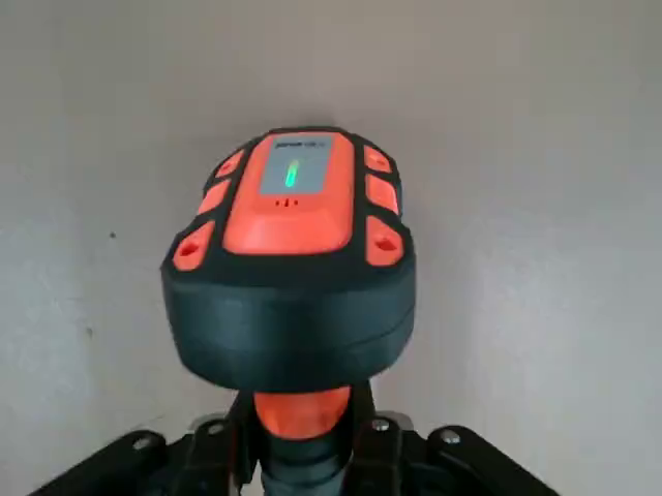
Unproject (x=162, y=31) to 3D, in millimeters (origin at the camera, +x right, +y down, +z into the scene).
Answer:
(-78, -100, 182)

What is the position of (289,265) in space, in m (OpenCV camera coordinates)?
(-0.011, 0.004, 0.100)

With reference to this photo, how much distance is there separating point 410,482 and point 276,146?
0.114m

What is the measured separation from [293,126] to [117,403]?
179mm

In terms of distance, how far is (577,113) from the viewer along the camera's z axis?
191 mm

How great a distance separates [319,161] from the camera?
13.5cm

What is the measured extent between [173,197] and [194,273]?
11.3cm

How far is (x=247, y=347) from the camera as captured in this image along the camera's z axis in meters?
0.096

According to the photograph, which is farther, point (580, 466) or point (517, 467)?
point (580, 466)

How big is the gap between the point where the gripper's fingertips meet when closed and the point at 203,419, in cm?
9.3

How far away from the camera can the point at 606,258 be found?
20.6 centimetres

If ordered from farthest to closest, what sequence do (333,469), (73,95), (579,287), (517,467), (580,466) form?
1. (580,466)
2. (579,287)
3. (73,95)
4. (333,469)
5. (517,467)

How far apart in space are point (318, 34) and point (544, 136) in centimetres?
11.8

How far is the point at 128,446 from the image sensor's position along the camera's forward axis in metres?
0.101

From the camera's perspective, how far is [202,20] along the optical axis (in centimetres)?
18.1

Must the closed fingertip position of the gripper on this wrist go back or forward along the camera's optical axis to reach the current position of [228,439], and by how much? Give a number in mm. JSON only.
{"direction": "back", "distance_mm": 51}

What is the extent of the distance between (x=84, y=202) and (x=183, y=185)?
0.051m

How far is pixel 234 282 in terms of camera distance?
0.095m

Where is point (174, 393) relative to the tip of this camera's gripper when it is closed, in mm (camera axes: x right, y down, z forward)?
(-79, 25, 64)

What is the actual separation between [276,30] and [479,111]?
0.102 metres

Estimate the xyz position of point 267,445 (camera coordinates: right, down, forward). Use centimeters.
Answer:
(-2.0, 6.1, 12.4)

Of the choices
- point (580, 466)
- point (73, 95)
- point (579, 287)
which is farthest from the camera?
point (580, 466)

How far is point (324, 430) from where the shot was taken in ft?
0.396

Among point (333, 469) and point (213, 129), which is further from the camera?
point (213, 129)

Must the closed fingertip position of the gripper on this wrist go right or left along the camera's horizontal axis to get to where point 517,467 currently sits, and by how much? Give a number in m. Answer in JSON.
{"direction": "right", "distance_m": 0.051}

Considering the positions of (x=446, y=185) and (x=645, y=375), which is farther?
(x=645, y=375)

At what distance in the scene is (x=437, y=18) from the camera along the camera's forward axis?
18.2 centimetres
